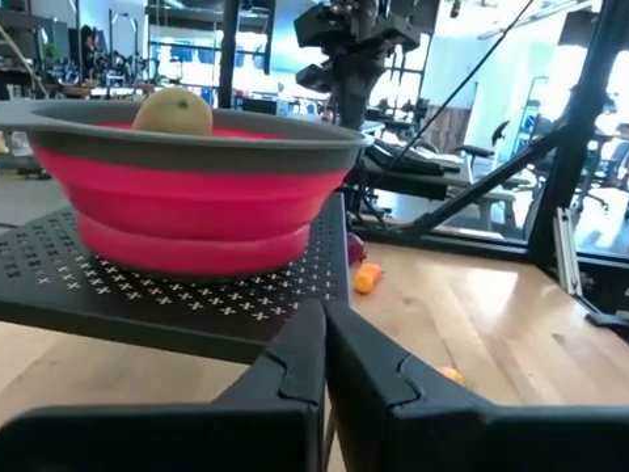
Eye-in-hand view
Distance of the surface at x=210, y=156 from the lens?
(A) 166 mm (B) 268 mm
(A) 166 mm
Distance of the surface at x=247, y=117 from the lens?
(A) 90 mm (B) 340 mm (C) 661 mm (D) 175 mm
(B) 340 mm
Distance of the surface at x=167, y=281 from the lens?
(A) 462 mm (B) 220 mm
(B) 220 mm
